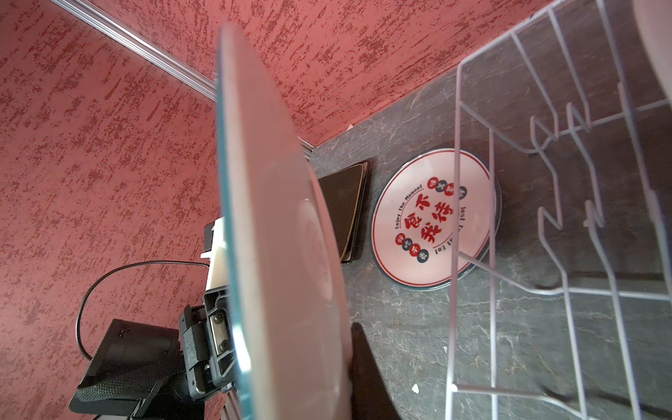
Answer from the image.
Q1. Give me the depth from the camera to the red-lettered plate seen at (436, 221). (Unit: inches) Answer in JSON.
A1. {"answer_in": 13.2}

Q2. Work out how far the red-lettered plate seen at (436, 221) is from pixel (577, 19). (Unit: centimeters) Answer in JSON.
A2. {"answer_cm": 28.2}

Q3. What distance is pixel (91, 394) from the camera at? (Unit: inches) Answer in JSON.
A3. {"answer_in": 7.6}

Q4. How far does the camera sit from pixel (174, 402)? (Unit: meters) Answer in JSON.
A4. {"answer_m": 0.232}

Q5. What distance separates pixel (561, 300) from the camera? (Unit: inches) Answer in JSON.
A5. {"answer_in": 8.3}

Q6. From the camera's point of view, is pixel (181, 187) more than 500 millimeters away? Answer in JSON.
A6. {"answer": true}

